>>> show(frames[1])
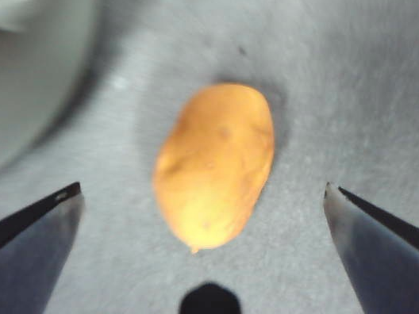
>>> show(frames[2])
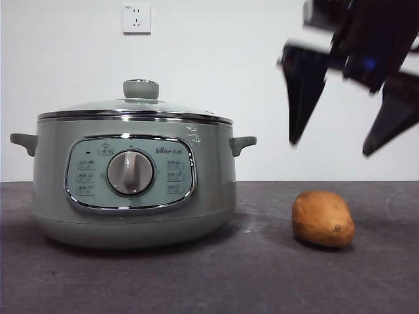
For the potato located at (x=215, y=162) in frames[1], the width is 6.0 centimetres.
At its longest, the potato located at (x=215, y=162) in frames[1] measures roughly 9.2 centimetres.
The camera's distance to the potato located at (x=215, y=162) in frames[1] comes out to 18.3 centimetres.
